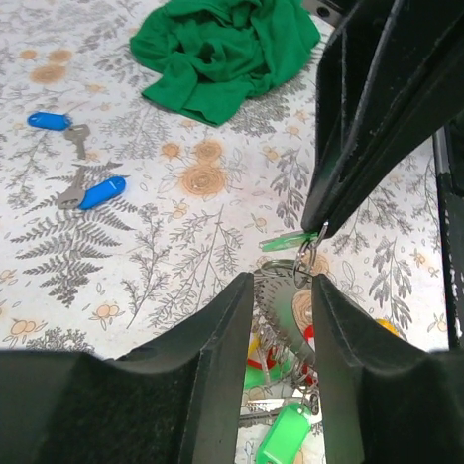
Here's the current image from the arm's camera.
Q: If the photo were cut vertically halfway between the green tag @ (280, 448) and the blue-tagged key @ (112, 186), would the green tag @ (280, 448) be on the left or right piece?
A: right
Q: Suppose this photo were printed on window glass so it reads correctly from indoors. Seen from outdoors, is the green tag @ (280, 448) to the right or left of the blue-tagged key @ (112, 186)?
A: left
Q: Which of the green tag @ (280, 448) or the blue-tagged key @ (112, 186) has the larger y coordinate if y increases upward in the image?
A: the blue-tagged key
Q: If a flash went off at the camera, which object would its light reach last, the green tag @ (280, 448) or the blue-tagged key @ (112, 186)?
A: the blue-tagged key
